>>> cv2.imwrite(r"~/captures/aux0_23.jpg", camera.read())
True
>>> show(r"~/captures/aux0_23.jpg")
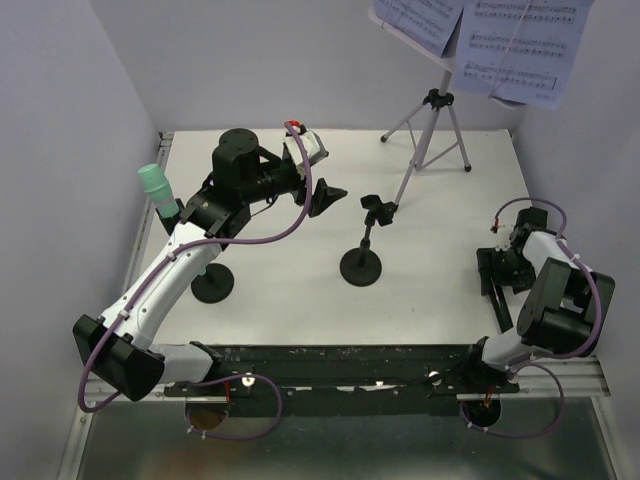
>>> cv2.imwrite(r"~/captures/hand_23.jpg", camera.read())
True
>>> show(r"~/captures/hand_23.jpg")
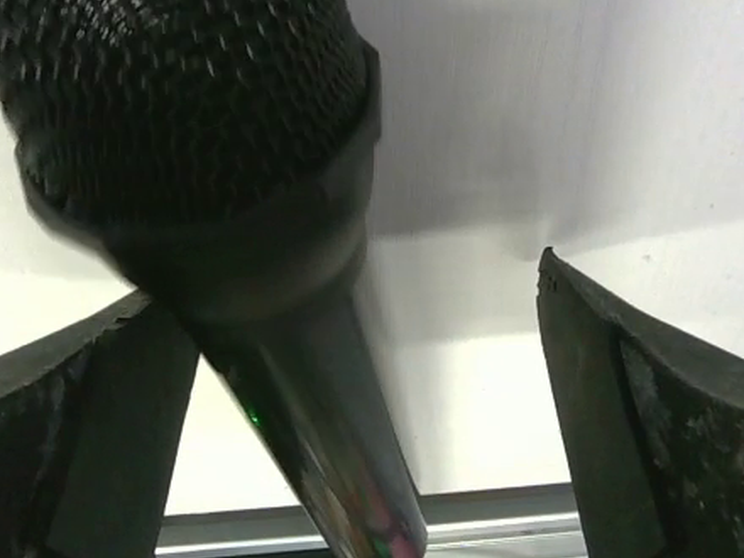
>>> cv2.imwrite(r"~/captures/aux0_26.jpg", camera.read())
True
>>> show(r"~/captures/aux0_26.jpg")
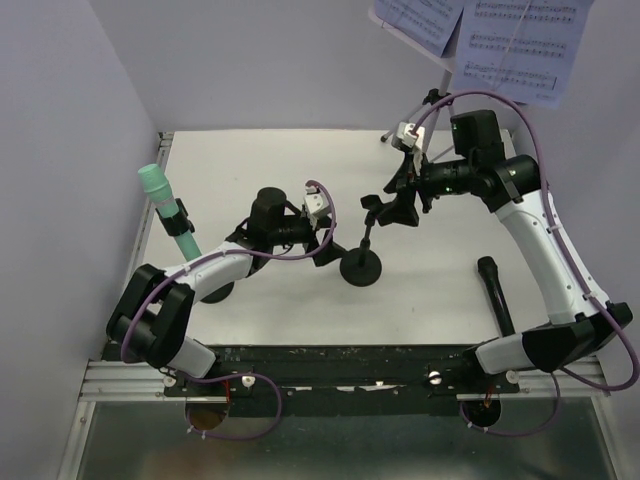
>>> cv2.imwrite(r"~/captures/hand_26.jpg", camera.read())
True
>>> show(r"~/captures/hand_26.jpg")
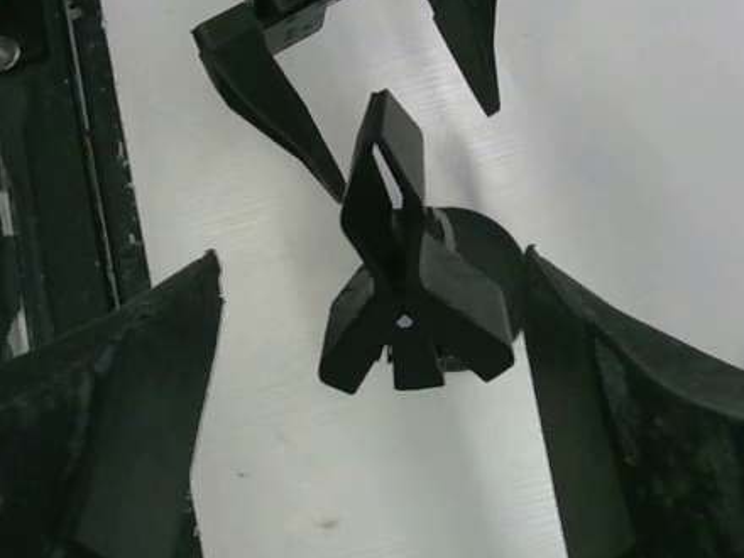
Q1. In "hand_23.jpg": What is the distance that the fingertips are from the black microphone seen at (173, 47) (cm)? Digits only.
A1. 8.4

